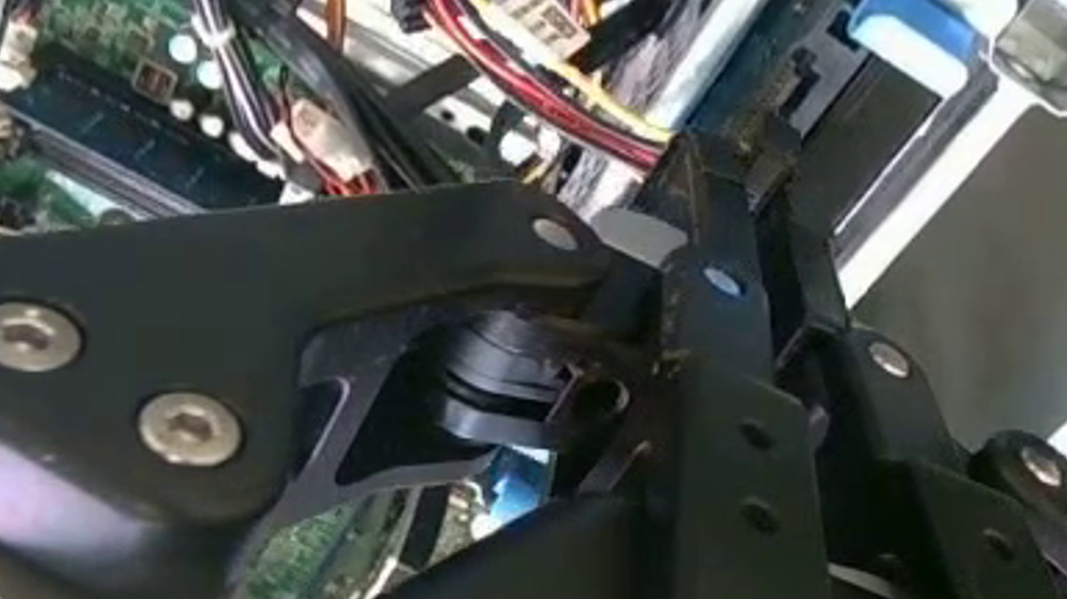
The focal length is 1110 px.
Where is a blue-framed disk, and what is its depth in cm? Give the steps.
Position in the image: (924, 12)
Opposite edges: (898, 67), (939, 4)
Span in the image = sqrt((939 - 898)^2 + (67 - 4)^2) = 75 px
Physical span ≈ 1.0 cm
Distance = focal length * physical span / span in the image = 1110 * 1.0 / 75 = 14.8 cm
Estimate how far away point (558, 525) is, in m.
0.081
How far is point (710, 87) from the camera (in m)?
0.166
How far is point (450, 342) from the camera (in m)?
0.105
